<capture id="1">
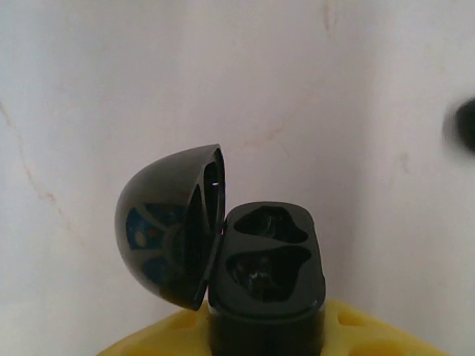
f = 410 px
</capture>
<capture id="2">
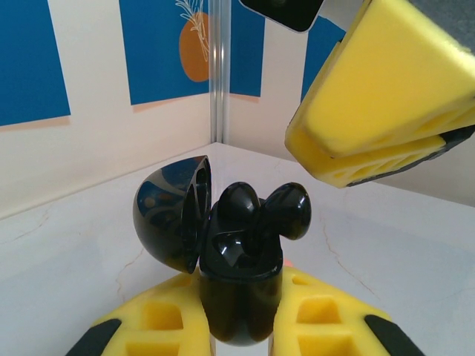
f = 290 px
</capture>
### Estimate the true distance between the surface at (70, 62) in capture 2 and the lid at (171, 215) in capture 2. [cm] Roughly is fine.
About 54 cm apart.

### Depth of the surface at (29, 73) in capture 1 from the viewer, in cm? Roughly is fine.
Close to 21 cm.

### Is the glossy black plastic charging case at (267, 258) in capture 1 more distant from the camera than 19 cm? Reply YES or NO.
NO

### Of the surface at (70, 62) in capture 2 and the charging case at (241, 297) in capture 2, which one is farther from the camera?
Looks like the surface at (70, 62) in capture 2.

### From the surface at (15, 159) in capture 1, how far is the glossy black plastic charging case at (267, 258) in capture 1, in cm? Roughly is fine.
Roughly 18 cm in a straight line.

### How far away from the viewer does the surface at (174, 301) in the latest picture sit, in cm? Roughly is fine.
7 cm, roughly.

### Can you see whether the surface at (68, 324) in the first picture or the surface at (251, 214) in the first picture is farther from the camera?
That's the surface at (68, 324) in the first picture.

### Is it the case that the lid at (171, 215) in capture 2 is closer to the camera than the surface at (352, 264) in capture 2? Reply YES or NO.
YES

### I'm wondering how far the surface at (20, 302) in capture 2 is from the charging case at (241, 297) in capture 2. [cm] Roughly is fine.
Looks like 34 cm.

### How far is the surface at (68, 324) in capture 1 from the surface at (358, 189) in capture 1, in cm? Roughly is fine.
I'd say 15 cm.

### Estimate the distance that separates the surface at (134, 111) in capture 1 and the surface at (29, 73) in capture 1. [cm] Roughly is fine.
Roughly 8 cm.

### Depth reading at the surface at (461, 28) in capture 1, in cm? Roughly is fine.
Somewhere near 11 cm.

